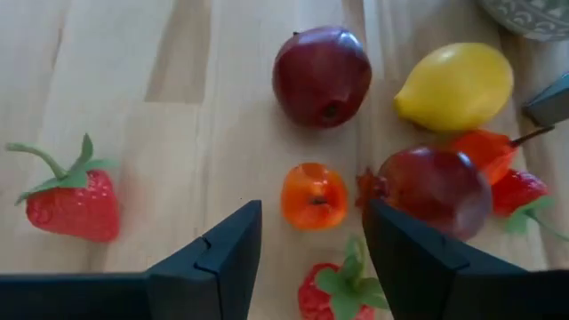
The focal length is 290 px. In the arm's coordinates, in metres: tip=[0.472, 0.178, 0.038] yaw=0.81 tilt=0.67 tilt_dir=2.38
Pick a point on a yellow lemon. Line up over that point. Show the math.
Yellow lemon: pixel (455, 86)
Where the gripper would land: (316, 212)
Offset right in the image ≈ 0.063 m
Offset up in the image ≈ 0.054 m
Image right, in the arm's axes = (cos(yaw), sin(yaw)) = (cos(0.81), sin(0.81)) = (0.689, 0.724)
Image up, in the arm's axes = (-sin(yaw), cos(yaw)) = (-0.724, 0.689)
Move = offset right × image right + offset up × image up = 0.063 × (0.689, 0.724) + 0.054 × (-0.724, 0.689) = (0.004, 0.083) m
Goal = tip + move = (0.472, 0.178) + (0.004, 0.083) = (0.476, 0.261) m
Distance to move = √(0.004² + 0.083²) = 0.083 m
Lined up before the move (within 0.02 m)? 0.083 ≥ 0.02, so no
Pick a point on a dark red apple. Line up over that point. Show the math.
Dark red apple: pixel (322, 76)
Where the gripper would land: (316, 212)
Offset right in the image ≈ 0.003 m
Offset up in the image ≈ 0.055 m
Image right, in the arm's axes = (cos(yaw), sin(yaw)) = (cos(0.81), sin(0.81)) = (0.689, 0.724)
Image up, in the arm's axes = (-sin(yaw), cos(yaw)) = (-0.724, 0.689)
Move = offset right × image right + offset up × image up = 0.003 × (0.689, 0.724) + 0.055 × (-0.724, 0.689) = (-0.038, 0.040) m
Goal = tip + move = (0.472, 0.178) + (-0.038, 0.040) = (0.434, 0.218) m
Distance to move = √((-0.038)² + 0.040²) = 0.055 m
Lined up before the move (within 0.02 m)? 0.055 ≥ 0.02, so no
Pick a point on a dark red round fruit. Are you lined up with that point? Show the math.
Dark red round fruit: pixel (436, 192)
Where the gripper would land: (316, 212)
Offset right in the image ≈ 0.045 m
Offset up in the image ≈ 0.005 m
Image right, in the arm's axes = (cos(yaw), sin(yaw)) = (cos(0.81), sin(0.81)) = (0.689, 0.724)
Image up, in the arm's axes = (-sin(yaw), cos(yaw)) = (-0.724, 0.689)
Move = offset right × image right + offset up × image up = 0.045 × (0.689, 0.724) + 0.005 × (-0.724, 0.689) = (0.027, 0.036) m
Goal = tip + move = (0.472, 0.178) + (0.027, 0.036) = (0.499, 0.214) m
Distance to move = √(0.027² + 0.036²) = 0.045 m
Lined up (within 0.02 m)? 0.045 ≥ 0.02, so no
